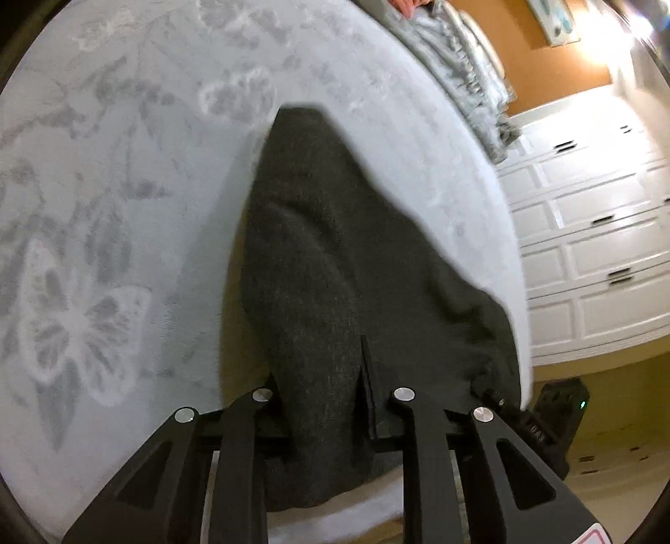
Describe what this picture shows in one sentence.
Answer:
A black robotic gripper is at a piece of dark grey cloth on a pale patterned fabric surface, with white drawers in the background.
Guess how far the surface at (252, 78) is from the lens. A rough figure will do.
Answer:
15 centimetres
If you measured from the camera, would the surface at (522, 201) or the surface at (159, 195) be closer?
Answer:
the surface at (159, 195)
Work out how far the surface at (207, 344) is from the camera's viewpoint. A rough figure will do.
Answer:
10 centimetres
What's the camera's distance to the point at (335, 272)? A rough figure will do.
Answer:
12 centimetres
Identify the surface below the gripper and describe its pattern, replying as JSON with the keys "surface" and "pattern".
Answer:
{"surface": "light grey fabric-covered surface", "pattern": "butterflies and flowers"}
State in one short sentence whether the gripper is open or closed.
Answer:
The gripper is open, with its jaws apart.
